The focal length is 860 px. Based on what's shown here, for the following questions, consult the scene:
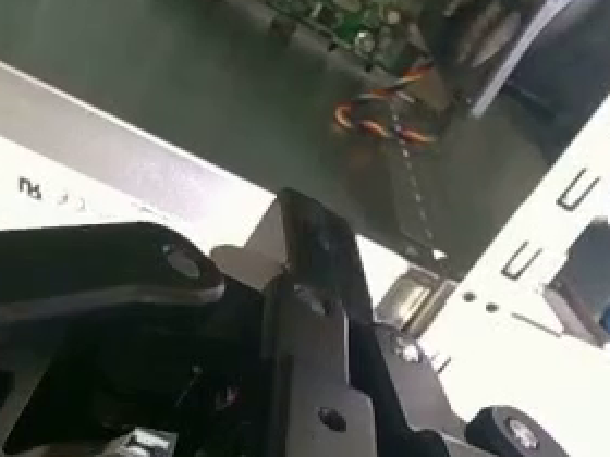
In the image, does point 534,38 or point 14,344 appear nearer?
point 14,344

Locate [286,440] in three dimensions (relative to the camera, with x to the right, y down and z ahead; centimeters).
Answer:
(-0.2, 2.1, 8.3)

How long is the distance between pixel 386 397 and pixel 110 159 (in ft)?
0.413

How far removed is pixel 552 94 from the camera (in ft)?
0.687

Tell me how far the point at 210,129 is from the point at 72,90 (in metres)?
0.040

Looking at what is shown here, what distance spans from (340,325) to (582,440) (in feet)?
1.306

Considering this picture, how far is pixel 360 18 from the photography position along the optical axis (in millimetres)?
343

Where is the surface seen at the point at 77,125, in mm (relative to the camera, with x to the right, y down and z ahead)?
(-56, -25, 209)

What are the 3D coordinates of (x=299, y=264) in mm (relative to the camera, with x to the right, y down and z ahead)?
(-1, 6, 132)

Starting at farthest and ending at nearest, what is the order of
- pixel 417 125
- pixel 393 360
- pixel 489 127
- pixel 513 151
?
1. pixel 417 125
2. pixel 489 127
3. pixel 513 151
4. pixel 393 360

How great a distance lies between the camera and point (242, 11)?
13.59 inches

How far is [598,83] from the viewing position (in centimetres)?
20.0

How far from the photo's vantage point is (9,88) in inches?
8.06

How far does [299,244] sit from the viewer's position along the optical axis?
0.455 ft

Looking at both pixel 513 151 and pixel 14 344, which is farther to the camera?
pixel 513 151

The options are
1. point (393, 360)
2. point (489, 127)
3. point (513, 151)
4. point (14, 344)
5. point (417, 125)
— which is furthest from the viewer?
point (417, 125)

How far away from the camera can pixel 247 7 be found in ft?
1.133

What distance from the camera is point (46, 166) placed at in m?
0.215

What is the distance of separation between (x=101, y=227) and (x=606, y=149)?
13.1cm

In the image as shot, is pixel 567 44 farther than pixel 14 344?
Yes

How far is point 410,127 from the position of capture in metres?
0.299

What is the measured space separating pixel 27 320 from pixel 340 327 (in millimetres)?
43
